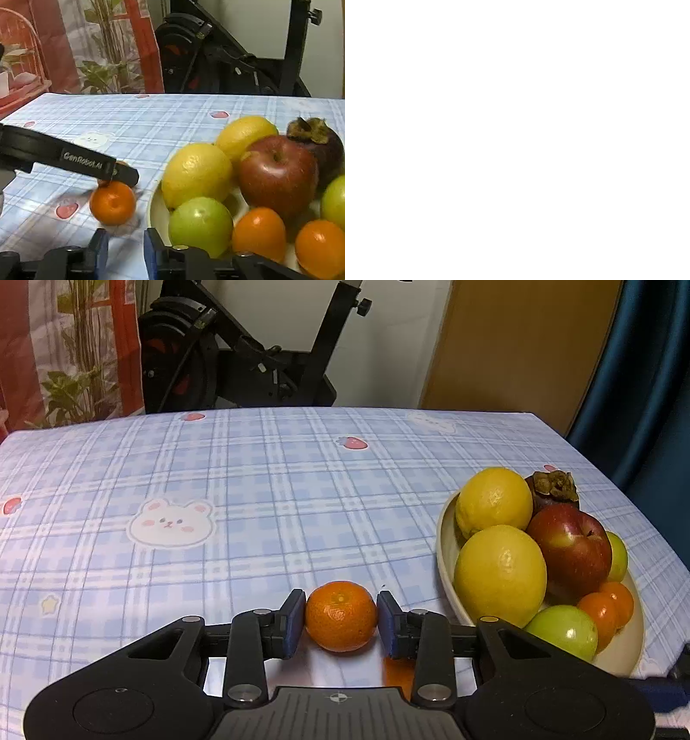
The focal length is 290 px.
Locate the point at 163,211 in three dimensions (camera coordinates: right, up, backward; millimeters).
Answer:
(-7, -57, -233)

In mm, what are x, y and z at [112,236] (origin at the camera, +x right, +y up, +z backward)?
(-50, -83, -239)

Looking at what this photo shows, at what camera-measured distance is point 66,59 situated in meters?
1.030

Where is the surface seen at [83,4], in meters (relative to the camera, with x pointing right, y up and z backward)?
(-0.319, 0.530, -1.006)

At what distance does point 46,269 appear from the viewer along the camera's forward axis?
0.076m

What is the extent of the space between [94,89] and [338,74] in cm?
103.1

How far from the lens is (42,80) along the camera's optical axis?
38.94 inches

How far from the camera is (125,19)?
1.144 m

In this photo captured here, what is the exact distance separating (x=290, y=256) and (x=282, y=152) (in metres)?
0.075

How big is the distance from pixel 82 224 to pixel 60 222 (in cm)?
2.6

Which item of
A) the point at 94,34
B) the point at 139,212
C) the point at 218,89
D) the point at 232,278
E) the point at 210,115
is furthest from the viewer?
the point at 218,89

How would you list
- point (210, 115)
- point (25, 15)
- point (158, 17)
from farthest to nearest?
point (158, 17) > point (25, 15) > point (210, 115)

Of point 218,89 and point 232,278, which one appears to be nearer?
point 232,278

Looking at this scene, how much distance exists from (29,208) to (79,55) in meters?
0.894

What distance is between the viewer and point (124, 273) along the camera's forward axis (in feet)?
0.665

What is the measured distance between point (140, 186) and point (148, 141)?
94 mm

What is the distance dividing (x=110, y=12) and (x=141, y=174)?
0.971 meters

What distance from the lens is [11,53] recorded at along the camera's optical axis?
87.9cm

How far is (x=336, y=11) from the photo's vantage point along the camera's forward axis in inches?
38.42

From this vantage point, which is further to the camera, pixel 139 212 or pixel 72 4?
pixel 72 4

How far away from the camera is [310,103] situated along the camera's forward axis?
424 millimetres

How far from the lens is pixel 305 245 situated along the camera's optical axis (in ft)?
0.554

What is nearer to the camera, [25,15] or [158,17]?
[25,15]
